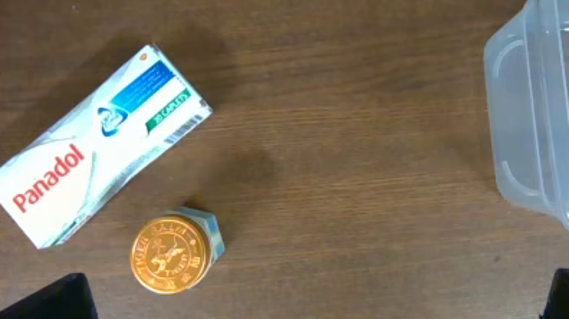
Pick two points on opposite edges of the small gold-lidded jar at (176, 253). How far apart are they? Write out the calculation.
Real size ≈ 3.9 cm
Edge pixels: (162, 216), (191, 288)
Apparent size = sqrt((191 - 162)^2 + (288 - 216)^2) = 78 px
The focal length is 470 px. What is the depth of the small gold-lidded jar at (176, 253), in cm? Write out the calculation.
Distance from the camera = focal length * real size / apparent size = 470 * 3.9 / 78 = 23.5 cm
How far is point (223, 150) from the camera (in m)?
0.292
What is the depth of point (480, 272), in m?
0.291
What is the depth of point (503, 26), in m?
0.282
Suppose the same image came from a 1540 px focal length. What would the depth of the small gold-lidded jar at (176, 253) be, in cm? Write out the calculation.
Distance from the camera = focal length * real size / apparent size = 1540 * 3.9 / 78 = 77.0 cm
